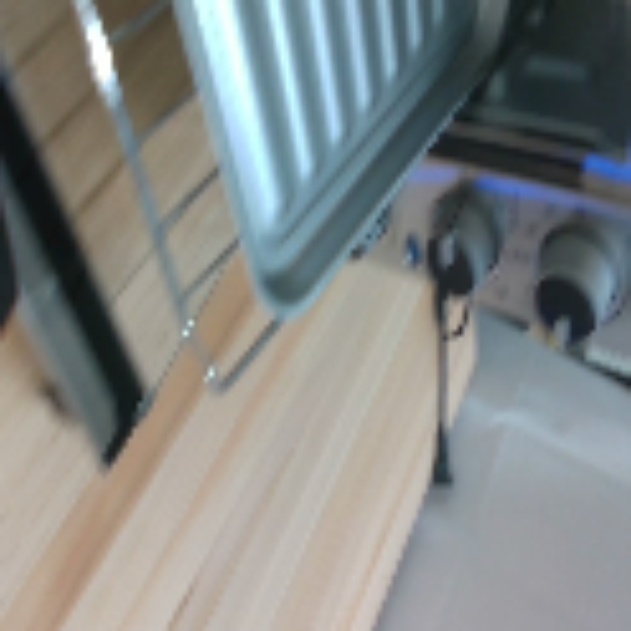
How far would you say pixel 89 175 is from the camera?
0.863 ft

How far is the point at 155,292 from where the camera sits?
311 mm

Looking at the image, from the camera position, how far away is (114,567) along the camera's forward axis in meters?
0.333

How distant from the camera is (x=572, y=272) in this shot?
290mm

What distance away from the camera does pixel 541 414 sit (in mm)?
804

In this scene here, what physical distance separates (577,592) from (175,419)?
0.514 meters

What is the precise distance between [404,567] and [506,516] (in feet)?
0.420

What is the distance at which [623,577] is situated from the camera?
0.678 meters

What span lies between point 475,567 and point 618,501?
0.175 m

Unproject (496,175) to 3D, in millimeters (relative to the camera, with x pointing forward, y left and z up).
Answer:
(307, -88, 51)

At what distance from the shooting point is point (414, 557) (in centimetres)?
72.8

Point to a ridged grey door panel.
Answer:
(348, 119)

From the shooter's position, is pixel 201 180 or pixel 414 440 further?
pixel 414 440

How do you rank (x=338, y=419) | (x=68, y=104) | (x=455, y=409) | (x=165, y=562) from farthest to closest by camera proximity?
1. (x=455, y=409)
2. (x=338, y=419)
3. (x=165, y=562)
4. (x=68, y=104)

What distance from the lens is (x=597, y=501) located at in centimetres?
73.0

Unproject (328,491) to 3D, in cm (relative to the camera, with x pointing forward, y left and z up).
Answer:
(53.9, -1.1, -11.3)

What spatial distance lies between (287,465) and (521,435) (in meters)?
0.427

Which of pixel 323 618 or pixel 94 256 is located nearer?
pixel 94 256
